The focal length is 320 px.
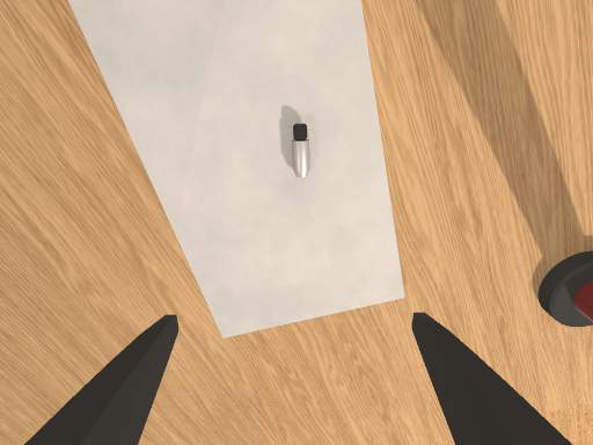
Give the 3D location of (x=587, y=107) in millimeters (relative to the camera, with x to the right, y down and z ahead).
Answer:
(263, -104, 285)

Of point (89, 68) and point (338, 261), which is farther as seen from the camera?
point (338, 261)

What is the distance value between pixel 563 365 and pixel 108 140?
596mm

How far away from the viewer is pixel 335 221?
0.323 m

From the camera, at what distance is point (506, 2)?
0.827 feet

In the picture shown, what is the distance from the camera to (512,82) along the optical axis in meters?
0.276

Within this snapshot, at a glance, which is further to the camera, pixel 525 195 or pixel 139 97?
pixel 525 195

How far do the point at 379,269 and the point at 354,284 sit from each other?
0.105 feet

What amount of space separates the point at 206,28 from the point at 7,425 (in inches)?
22.45

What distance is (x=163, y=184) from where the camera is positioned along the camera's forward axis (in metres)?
0.303

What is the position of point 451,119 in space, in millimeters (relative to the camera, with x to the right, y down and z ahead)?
(140, -93, 287)

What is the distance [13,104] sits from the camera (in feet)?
0.895

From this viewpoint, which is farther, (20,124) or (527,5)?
(20,124)

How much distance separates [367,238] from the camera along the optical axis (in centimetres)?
33.1

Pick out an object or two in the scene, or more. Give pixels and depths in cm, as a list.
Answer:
- plug [300, 151]: 27.8 cm

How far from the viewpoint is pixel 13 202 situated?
1.008ft

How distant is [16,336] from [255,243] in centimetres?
31.0

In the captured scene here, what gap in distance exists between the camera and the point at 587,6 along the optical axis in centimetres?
25.5
